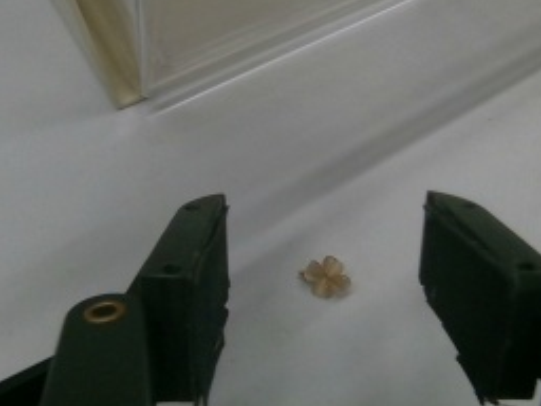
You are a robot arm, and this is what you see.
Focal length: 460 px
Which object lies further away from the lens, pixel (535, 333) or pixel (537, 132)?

Pixel (537, 132) is further.

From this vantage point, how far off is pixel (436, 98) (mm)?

Roughly 165 mm.

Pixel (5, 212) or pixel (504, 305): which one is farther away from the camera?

It would be pixel (5, 212).

